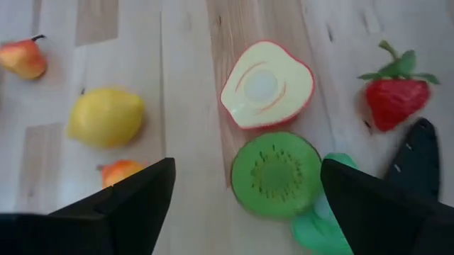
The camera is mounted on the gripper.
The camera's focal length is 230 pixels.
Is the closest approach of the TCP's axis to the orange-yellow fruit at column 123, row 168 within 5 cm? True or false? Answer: False
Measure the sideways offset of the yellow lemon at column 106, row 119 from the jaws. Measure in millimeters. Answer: Looks like 92 mm to the left.
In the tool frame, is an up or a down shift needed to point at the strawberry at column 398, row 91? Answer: The gripper should go up.
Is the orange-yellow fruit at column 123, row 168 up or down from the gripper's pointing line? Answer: It's down in the gripper's frame.
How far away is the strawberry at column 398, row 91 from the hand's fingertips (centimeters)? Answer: Approximately 9.9 cm.
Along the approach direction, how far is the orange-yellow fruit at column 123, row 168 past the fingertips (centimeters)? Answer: Roughly 3.7 cm ahead of the tips.
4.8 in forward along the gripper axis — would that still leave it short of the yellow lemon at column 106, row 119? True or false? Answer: False
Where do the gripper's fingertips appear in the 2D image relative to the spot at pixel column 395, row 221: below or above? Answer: The gripper's fingertips appear above the spot at pixel column 395, row 221 in the 2D image.
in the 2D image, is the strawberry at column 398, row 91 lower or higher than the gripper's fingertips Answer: The strawberry at column 398, row 91 is higher in the 2D image.
